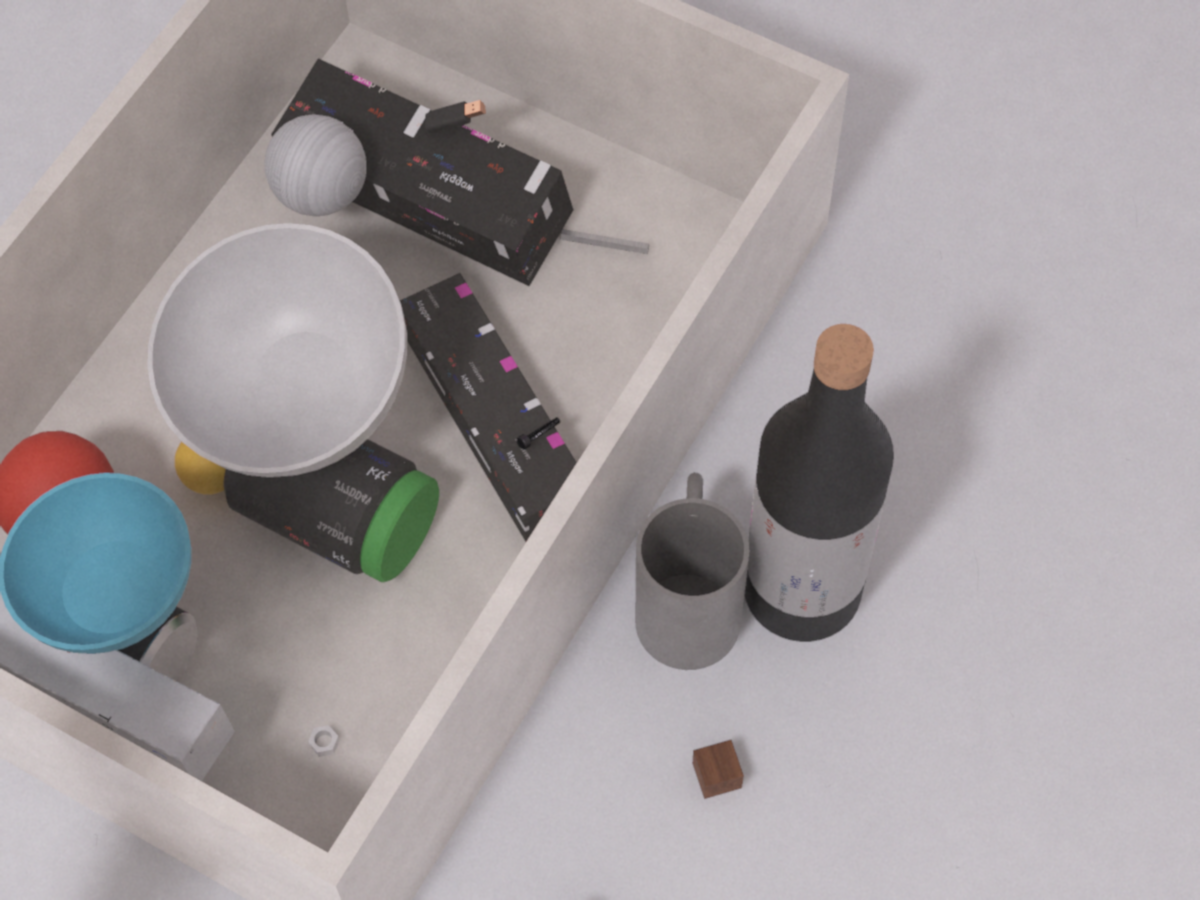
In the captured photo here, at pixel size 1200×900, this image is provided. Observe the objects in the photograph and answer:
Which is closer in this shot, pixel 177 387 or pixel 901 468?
pixel 177 387

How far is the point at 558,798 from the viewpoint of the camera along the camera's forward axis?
132.9 cm

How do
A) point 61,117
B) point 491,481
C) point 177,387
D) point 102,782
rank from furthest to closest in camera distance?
point 61,117, point 491,481, point 177,387, point 102,782

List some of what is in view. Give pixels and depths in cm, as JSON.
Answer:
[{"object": "nut", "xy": [320, 733], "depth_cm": 134.2}, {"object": "bowl", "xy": [278, 350], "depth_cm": 136.9}]

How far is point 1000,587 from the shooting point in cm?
139.2

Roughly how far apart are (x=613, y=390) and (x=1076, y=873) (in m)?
0.432

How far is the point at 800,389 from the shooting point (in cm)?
146.1

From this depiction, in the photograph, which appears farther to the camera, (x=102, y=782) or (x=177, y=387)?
(x=177, y=387)

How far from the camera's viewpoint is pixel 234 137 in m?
1.522

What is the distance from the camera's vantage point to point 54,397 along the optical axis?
1.454 metres

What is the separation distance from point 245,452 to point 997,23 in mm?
659

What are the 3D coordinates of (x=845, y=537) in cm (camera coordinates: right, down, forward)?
(14.0, 5.0, 124.5)

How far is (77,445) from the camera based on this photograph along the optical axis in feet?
4.310

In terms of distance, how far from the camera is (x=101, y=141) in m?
1.361

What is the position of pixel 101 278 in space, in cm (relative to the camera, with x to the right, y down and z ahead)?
(-33.0, -11.3, 143.9)

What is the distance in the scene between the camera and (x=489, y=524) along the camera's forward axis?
1413 millimetres

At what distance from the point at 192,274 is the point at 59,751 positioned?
301mm

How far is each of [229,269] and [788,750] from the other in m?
0.456
